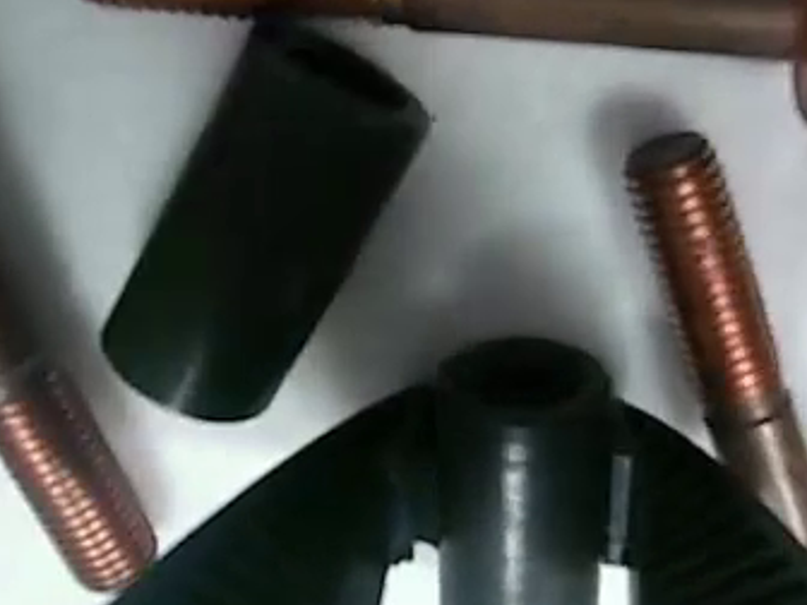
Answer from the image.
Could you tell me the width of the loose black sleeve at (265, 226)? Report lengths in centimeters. 1.8 cm
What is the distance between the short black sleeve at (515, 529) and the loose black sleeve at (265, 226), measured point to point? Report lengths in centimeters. 3.8 cm
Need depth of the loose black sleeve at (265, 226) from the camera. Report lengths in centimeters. 10.1 cm
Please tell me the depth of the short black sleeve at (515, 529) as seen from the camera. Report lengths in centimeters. 10.8 cm
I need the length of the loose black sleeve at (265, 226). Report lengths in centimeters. 4.0 cm
